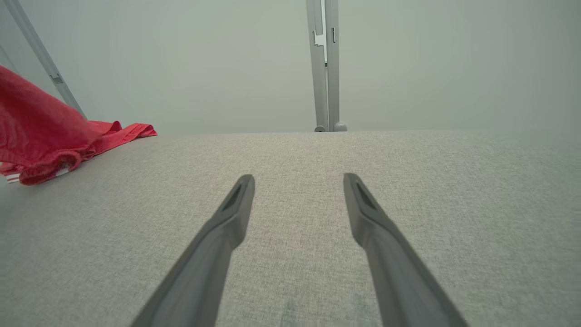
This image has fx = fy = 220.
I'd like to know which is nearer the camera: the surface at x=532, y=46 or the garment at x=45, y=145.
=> Going with the garment at x=45, y=145.
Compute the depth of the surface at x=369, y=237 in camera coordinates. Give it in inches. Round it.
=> Somewhere near 3 in.
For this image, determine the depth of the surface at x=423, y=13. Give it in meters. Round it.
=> Depth: 0.51 m.
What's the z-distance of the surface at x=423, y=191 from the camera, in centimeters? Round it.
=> Maybe 23 cm.
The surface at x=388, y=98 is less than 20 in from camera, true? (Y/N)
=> N
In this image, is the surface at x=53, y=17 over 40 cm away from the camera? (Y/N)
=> Y
